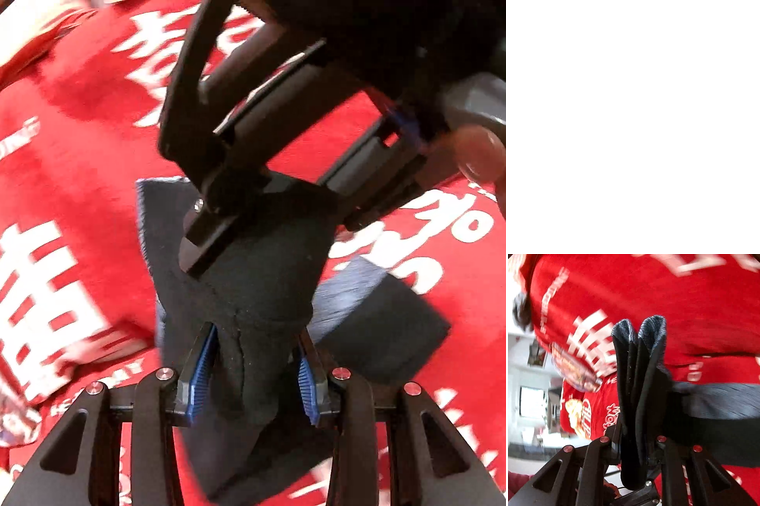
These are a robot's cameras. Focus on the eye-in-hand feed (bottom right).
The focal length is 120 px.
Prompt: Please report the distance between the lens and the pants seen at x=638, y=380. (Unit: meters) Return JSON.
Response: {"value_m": 0.089}

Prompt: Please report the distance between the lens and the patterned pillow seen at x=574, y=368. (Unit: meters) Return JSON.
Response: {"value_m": 0.584}

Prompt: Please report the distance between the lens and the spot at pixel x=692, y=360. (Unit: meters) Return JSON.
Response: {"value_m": 0.312}

